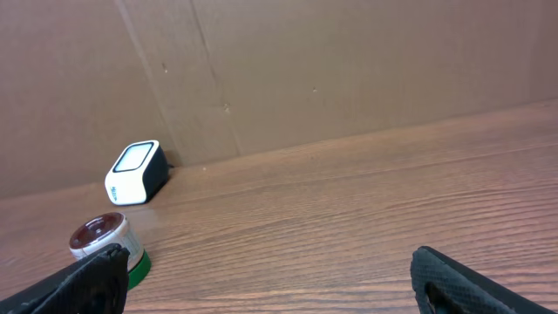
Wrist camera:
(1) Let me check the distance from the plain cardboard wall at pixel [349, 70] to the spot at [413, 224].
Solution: 12.9 in.
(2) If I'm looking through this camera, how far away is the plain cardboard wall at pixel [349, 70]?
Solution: 21.7 in.
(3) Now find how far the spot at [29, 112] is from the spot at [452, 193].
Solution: 34.8 in.
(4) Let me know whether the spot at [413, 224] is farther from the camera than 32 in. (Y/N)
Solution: N.
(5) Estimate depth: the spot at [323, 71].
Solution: 21.9 in.
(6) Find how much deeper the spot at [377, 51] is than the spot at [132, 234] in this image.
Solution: 6.7 in.
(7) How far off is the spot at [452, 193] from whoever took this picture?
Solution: 14.7 in.
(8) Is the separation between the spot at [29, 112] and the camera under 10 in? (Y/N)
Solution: N.
